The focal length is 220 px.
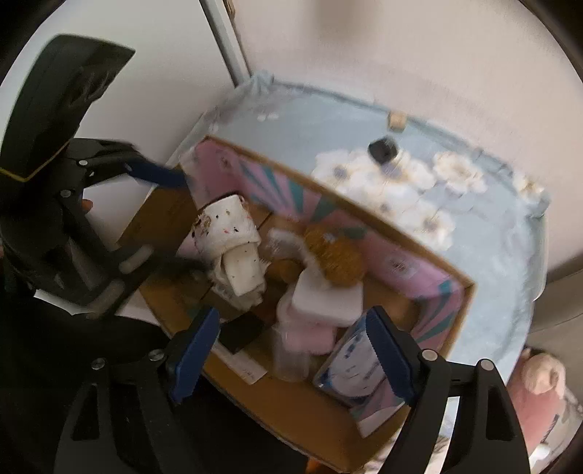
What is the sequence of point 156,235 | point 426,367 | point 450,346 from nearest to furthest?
point 426,367
point 450,346
point 156,235

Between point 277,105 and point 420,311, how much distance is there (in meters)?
0.428

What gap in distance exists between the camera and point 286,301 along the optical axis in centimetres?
20.6

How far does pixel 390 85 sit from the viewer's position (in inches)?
11.18

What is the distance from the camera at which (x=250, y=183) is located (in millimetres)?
255

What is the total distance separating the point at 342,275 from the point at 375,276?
0.065 metres

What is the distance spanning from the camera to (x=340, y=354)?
0.174 metres

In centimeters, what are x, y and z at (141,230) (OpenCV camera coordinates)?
(-17.5, -1.5, 22.0)

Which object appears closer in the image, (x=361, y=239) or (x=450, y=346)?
(x=450, y=346)

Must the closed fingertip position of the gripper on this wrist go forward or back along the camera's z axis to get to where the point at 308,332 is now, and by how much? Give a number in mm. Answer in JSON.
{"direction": "forward", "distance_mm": 64}

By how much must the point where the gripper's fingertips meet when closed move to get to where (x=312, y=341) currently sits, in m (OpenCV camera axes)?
(0.018, 0.053, 0.063)

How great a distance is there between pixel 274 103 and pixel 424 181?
0.323 metres

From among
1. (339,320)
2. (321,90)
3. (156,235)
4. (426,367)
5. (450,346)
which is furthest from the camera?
(321,90)

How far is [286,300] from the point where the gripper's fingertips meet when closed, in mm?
80

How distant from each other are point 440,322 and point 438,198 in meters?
0.192

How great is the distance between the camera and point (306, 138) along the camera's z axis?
0.336 meters

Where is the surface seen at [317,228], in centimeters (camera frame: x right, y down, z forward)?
(2.2, -1.3, 19.4)

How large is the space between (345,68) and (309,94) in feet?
0.332

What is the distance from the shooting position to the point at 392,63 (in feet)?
0.793

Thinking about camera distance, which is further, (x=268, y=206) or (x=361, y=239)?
(x=268, y=206)

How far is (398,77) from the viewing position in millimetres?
260

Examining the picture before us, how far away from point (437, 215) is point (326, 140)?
0.202 meters

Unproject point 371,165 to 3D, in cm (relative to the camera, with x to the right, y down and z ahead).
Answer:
(11.6, -11.3, 29.6)

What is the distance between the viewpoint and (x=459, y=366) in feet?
0.192

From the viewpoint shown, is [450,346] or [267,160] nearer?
[450,346]

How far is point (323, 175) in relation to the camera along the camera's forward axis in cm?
30.4

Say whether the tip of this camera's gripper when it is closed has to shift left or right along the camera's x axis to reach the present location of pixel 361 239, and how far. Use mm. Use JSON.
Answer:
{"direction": "right", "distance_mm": 57}
